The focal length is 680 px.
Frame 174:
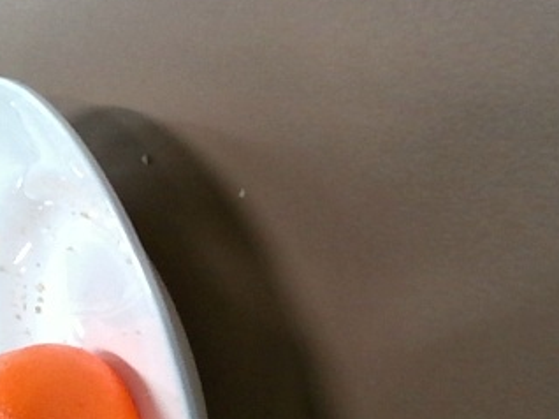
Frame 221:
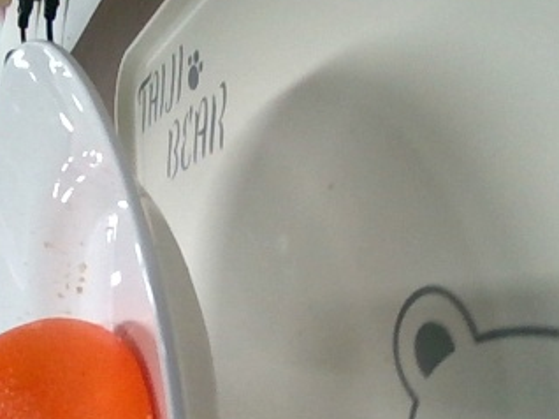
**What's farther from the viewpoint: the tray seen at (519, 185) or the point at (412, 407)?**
The point at (412, 407)

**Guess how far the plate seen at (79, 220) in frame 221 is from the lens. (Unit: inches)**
About 9.4 inches

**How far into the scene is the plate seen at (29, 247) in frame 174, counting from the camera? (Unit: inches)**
About 10.2 inches

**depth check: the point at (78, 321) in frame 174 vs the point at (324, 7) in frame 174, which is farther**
The point at (78, 321) in frame 174

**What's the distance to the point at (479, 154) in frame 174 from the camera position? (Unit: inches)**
About 4.9 inches

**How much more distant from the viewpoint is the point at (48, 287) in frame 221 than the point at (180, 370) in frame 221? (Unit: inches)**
About 4.9 inches

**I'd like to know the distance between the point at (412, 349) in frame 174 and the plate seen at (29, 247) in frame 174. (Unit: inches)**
About 6.8 inches

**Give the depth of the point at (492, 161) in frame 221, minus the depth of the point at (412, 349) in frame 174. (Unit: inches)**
1.0 inches

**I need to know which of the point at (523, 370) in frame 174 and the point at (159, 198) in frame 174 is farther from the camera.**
The point at (159, 198) in frame 174

